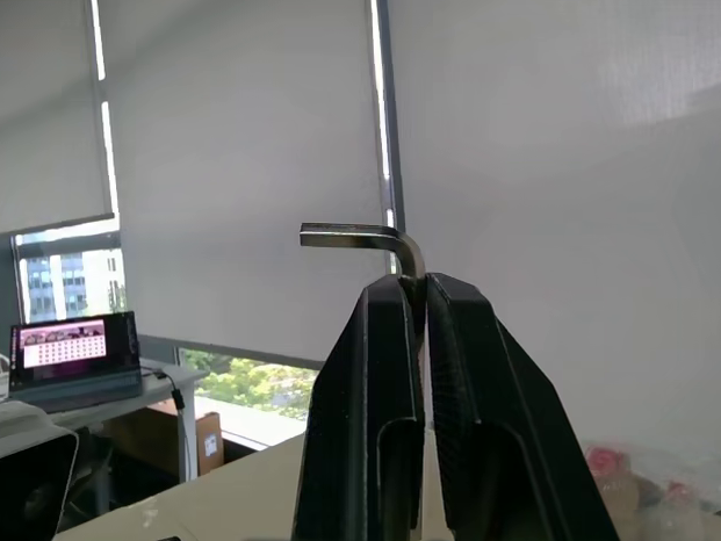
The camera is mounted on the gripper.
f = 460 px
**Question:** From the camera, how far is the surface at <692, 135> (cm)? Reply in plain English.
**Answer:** 58.2 cm, roughly.

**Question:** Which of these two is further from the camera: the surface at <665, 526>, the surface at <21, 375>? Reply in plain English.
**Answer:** The surface at <21, 375>, it's more distant.

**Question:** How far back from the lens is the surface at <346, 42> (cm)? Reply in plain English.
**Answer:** Close to 91.4 cm.

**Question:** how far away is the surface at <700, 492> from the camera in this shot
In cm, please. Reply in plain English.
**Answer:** About 43.5 cm.

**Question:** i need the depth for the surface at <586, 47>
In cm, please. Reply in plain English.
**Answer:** About 64.2 cm from the camera.

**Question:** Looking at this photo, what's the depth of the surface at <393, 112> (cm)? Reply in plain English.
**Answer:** Somewhere near 87.1 cm.

